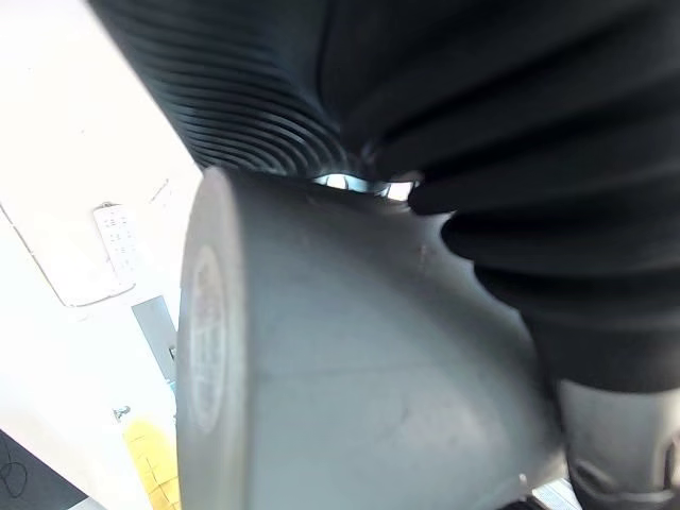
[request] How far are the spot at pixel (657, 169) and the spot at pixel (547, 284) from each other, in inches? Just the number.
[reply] 1.0
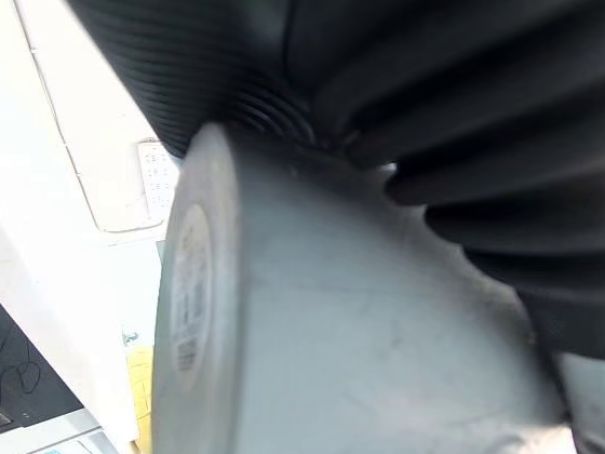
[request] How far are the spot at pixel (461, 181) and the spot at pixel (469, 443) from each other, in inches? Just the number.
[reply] 2.2
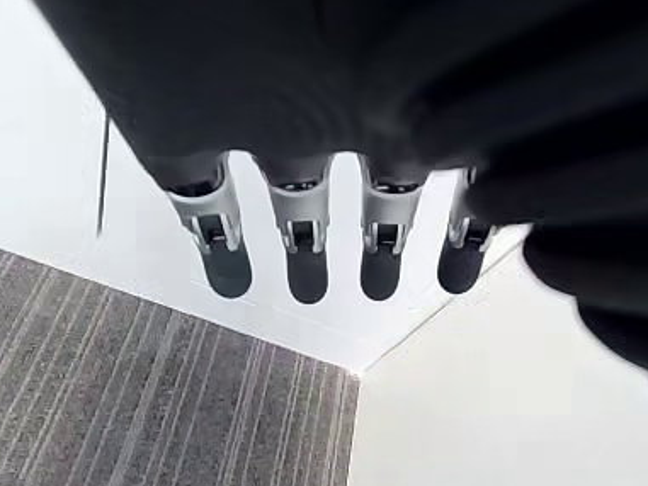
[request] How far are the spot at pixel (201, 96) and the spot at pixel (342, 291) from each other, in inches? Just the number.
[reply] 21.6
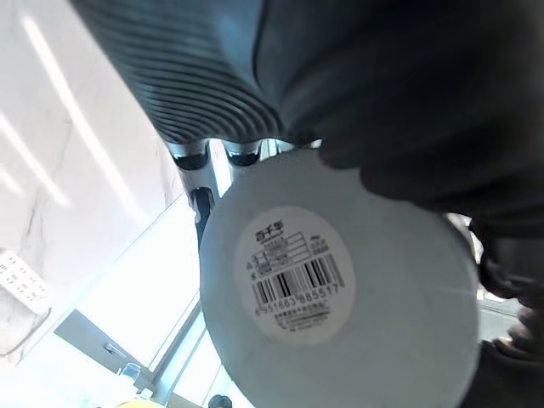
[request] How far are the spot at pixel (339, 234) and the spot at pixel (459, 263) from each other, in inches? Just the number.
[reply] 1.2
